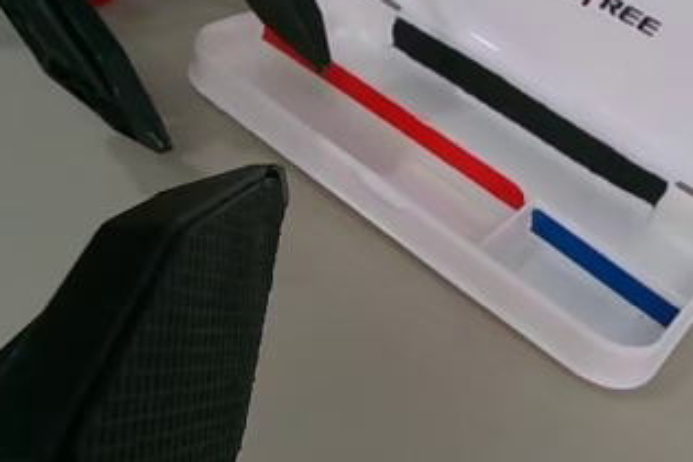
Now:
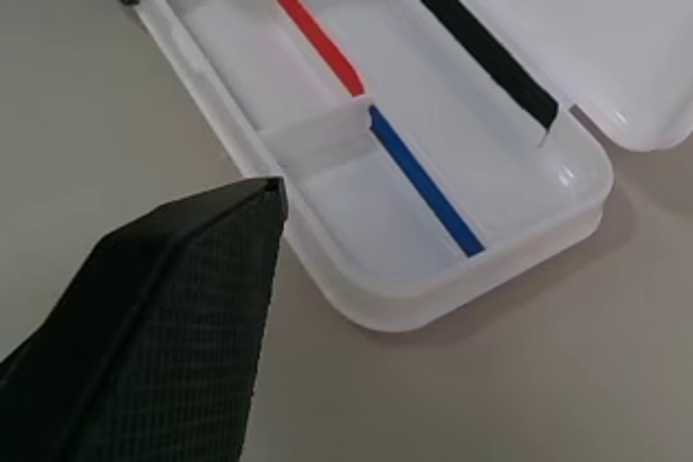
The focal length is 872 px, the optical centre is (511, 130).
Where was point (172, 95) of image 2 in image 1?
hidden
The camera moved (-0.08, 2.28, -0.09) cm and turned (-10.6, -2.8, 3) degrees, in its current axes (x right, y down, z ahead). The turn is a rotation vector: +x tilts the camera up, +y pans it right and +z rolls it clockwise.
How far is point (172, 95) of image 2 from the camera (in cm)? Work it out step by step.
Match in image 1: hidden, so can't triangulate
Estimated depth ≈ 25.5 cm
